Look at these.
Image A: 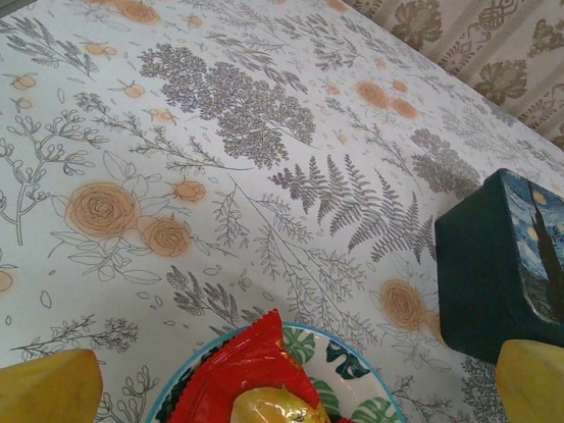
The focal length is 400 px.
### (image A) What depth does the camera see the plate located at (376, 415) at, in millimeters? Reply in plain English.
About 189 mm from the camera.

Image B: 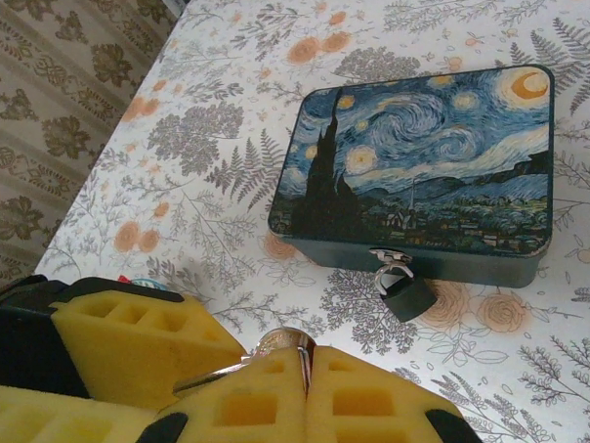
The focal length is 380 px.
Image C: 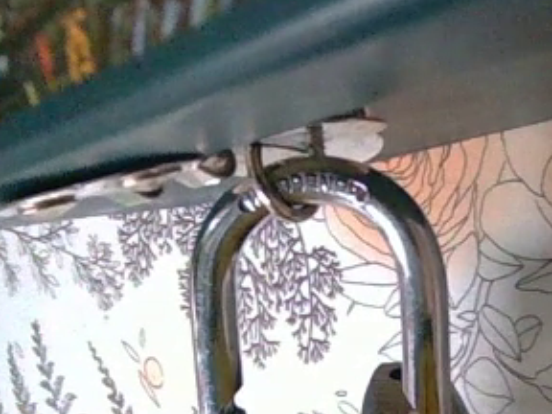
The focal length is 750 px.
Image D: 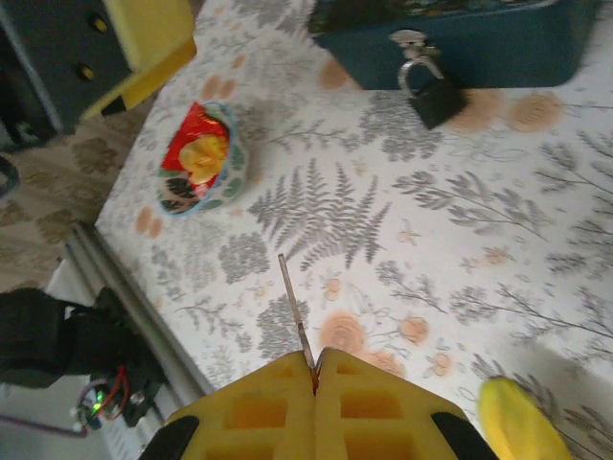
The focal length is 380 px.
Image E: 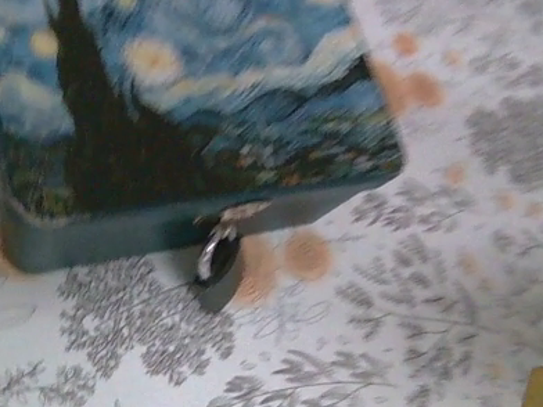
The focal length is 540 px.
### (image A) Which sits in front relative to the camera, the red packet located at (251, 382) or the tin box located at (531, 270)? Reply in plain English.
The red packet is nearer.

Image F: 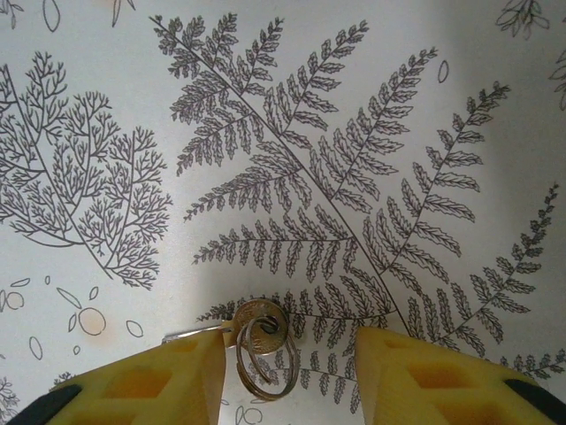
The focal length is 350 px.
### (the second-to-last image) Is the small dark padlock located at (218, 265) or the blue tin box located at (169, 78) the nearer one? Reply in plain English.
Should be the blue tin box.

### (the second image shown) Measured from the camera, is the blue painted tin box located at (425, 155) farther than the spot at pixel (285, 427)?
Yes.

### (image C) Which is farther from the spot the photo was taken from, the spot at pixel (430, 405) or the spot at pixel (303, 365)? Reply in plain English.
It would be the spot at pixel (303, 365).

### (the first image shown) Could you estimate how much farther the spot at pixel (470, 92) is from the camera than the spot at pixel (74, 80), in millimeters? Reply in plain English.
249 mm more distance.

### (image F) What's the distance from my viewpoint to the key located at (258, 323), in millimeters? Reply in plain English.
The depth is 99 mm.

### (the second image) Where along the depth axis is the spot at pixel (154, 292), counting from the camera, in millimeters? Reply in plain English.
It's 137 mm away.

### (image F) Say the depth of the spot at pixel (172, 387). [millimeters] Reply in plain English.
It's about 64 mm away.

